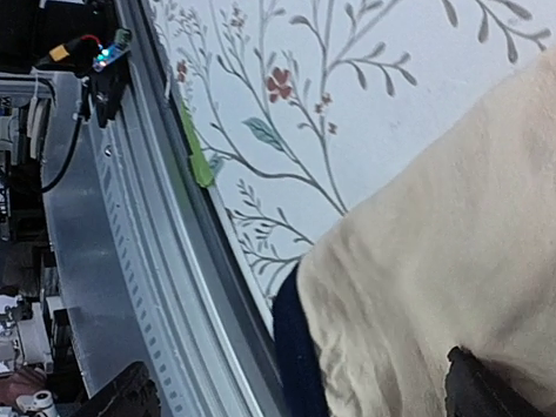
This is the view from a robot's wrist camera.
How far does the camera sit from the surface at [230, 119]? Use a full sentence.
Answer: Seen from the camera, the surface at [230, 119] lies at a depth of 7.4 in.
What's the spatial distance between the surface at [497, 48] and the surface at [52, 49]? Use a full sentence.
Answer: The segment joining the surface at [497, 48] and the surface at [52, 49] has a length of 13.7 in.
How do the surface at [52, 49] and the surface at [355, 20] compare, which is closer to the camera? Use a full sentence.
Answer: Weighing the surface at [52, 49] against the surface at [355, 20] for camera distance, the nearer is the surface at [355, 20].
